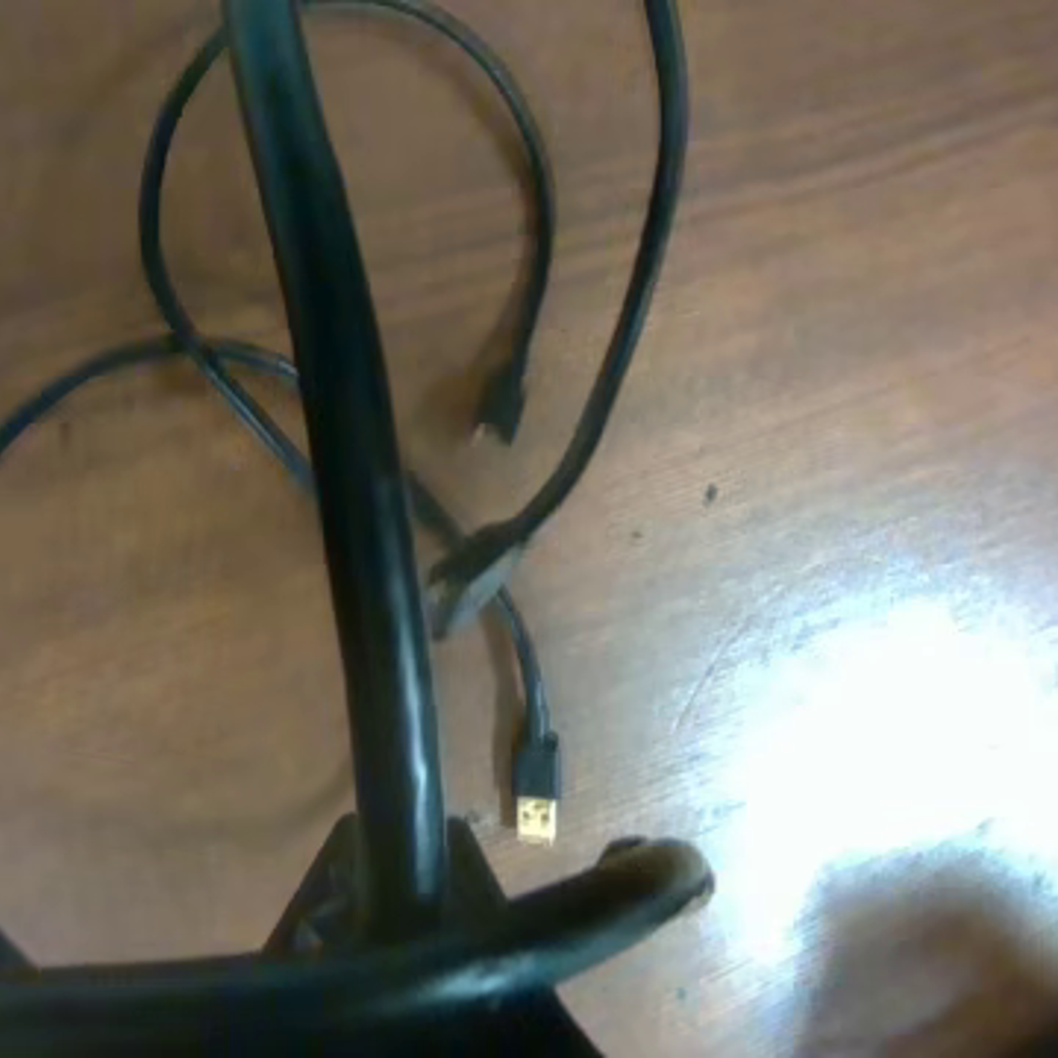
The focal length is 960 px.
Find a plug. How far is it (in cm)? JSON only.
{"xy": [539, 753], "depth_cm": 30.3}
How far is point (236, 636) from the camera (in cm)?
29.0
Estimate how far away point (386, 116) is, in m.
0.308
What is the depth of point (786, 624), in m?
0.322
